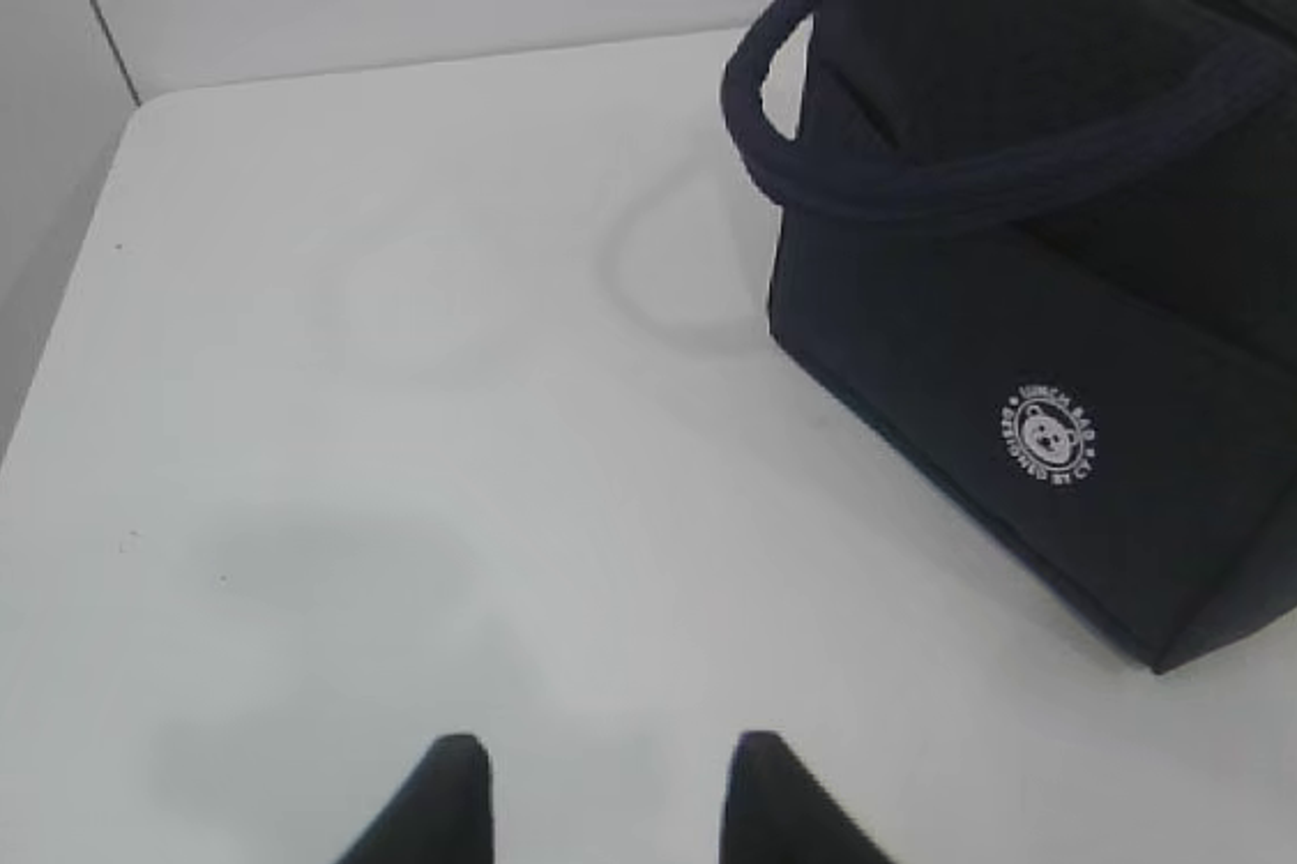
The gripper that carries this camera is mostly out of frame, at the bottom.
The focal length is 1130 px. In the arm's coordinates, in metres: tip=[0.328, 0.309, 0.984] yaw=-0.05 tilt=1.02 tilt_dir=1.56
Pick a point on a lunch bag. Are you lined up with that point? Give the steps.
Lunch bag: at (1044, 349)
Going straight down, the gripper lands: below the picture
Error right in the picture: about 0.127 m
Error up in the picture: about 0.205 m
Picture right, in the arm's axes = (cos(yaw), sin(yaw)) = (cos(-0.05), sin(-0.05)) = (0.999, -0.050)
Picture up, in the arm's axes = (-sin(yaw), cos(yaw)) = (0.050, 0.999)
Move = error right * picture right + error up * picture up = 0.127 * (0.999, -0.050) + 0.205 * (0.050, 0.999) = (0.137, 0.198) m
Target = tip + move = (0.328, 0.309) + (0.137, 0.198) = (0.465, 0.507) m
Distance to move = sqrt(0.137^2 + 0.198^2) = 0.241 m
Lined up (within 0.02 m)? 0.241 >= 0.02, so no
